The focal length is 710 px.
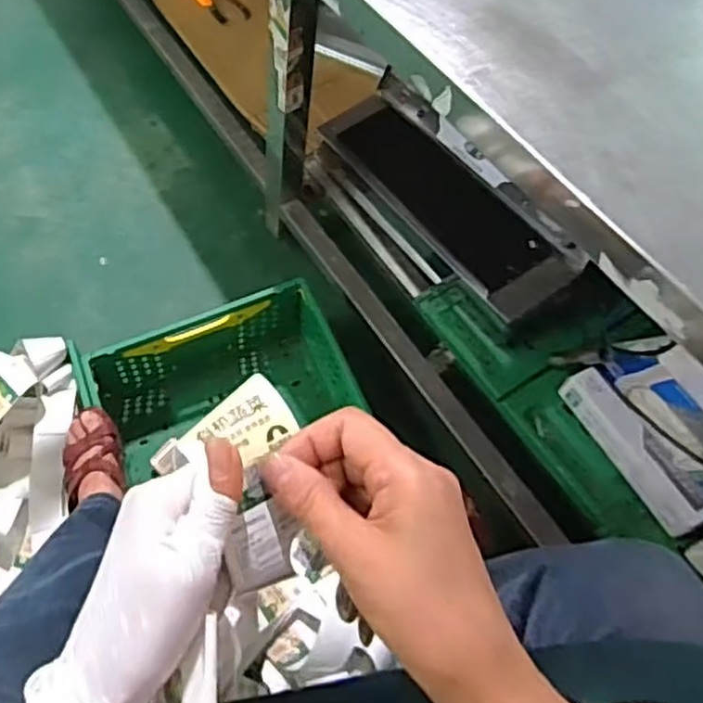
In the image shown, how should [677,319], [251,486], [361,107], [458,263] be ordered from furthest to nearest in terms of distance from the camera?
[361,107], [458,263], [677,319], [251,486]

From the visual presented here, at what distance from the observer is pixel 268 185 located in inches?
50.39

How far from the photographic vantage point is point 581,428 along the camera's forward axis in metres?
1.15

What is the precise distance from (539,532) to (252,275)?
0.71 meters

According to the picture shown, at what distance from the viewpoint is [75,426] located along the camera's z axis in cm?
103.4

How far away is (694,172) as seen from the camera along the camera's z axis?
0.63 m

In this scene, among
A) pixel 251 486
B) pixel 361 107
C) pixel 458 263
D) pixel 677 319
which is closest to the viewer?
pixel 251 486

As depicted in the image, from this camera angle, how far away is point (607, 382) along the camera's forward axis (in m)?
1.11

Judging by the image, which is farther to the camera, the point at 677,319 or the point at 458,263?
the point at 458,263

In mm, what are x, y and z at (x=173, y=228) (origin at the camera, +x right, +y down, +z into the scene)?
(-372, -256, 1410)

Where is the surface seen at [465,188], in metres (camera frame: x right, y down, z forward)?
(0.172, -0.267, 1.149)

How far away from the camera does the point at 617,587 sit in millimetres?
619

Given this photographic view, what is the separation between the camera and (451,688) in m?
0.31

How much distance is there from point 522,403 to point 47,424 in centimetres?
72.2

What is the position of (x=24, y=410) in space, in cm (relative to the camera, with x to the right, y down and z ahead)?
(-51.5, 9.0, 107.6)

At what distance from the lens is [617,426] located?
110.5cm

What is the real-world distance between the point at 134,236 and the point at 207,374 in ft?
1.09

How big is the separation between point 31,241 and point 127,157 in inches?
10.85

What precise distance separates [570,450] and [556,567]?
48.5 centimetres

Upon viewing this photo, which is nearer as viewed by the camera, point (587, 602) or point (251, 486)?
point (251, 486)

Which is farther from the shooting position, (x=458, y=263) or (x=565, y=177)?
(x=458, y=263)

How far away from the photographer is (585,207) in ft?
2.01

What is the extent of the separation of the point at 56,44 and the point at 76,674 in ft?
5.41
